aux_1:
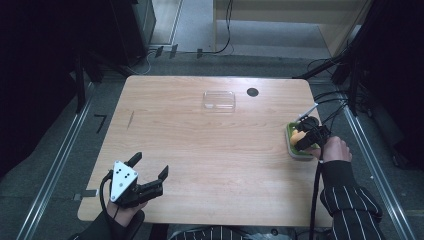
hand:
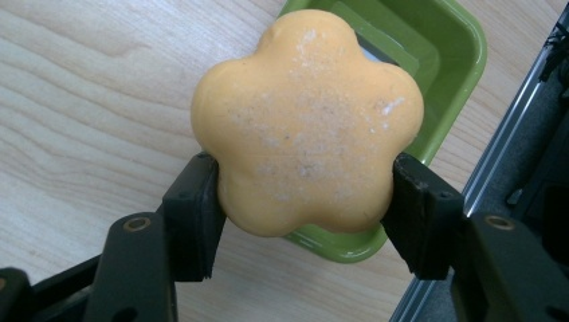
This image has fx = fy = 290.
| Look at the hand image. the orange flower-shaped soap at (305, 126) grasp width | 58 mm |
